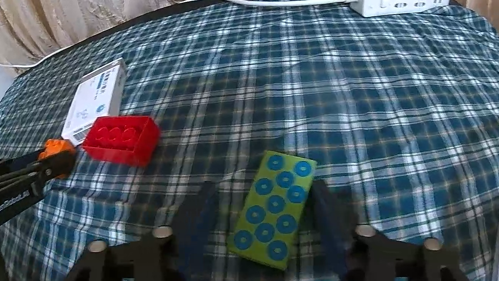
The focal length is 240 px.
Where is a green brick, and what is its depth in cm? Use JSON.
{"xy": [263, 236], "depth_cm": 10.6}
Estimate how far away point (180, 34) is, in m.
0.280
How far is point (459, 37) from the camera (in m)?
0.214
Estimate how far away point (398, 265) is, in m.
0.060
